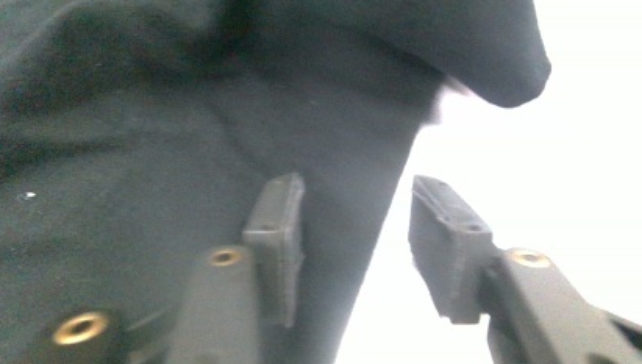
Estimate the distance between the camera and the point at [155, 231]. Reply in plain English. The point at [155, 231] sits about 4.6 inches away.
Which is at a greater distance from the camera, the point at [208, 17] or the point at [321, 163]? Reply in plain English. The point at [208, 17] is deeper.
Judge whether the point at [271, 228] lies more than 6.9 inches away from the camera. no
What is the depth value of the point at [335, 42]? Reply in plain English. That's 6.2 inches.
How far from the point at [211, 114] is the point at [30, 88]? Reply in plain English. approx 3.0 inches
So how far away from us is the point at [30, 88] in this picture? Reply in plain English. The camera is 5.7 inches from the point at [30, 88].
